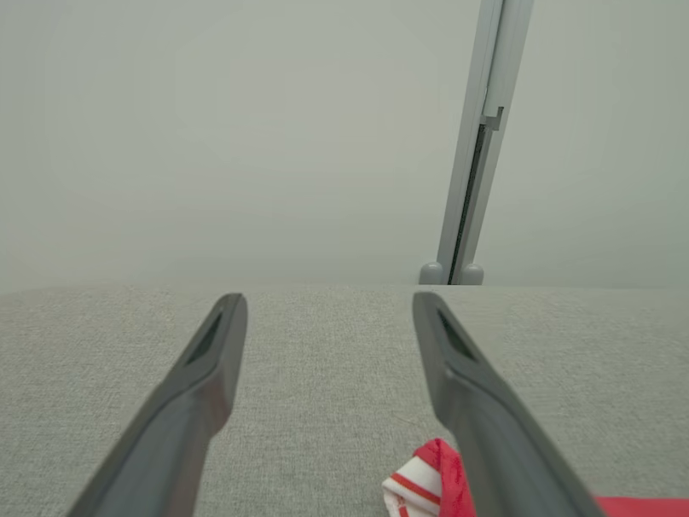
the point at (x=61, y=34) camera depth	0.582 m.
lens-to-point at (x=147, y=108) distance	0.632 m.
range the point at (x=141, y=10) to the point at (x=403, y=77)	0.381 m.
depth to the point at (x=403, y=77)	0.633 m.
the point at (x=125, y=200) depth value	0.688 m.
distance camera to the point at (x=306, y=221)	0.720 m.
